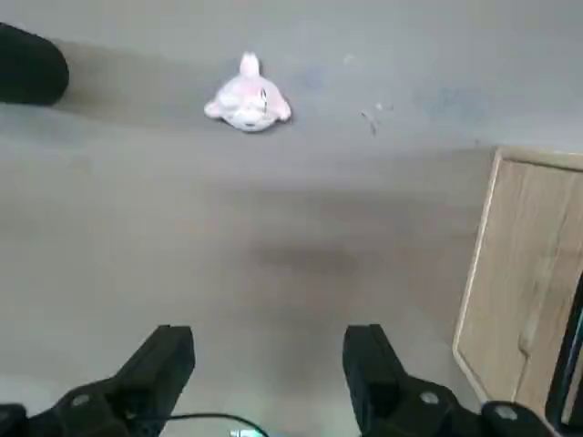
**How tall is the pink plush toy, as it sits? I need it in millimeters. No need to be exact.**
76 mm

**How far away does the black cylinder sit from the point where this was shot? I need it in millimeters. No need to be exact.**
424 mm

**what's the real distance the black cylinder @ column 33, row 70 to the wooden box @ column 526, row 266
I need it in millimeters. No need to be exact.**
637 mm

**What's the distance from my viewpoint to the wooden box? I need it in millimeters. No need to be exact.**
412 mm

